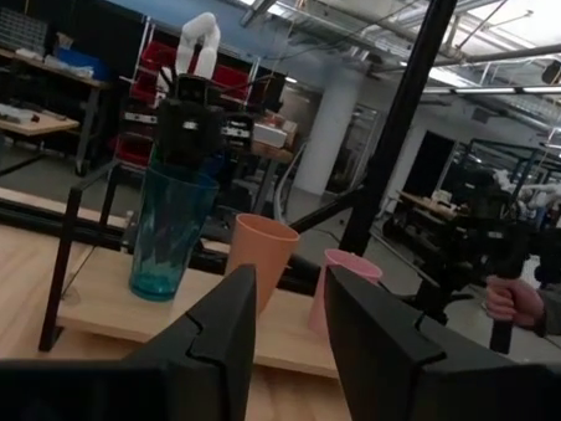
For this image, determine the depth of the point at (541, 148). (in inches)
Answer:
193.2in
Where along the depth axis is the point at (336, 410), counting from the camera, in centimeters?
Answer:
48.7cm
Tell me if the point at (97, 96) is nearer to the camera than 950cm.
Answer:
yes
